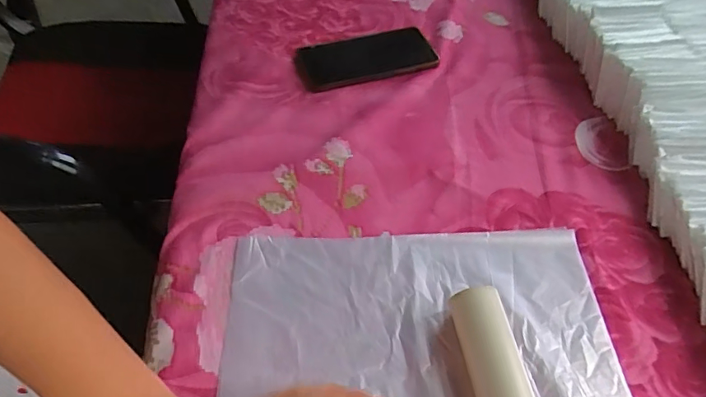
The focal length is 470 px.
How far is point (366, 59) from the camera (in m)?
0.58
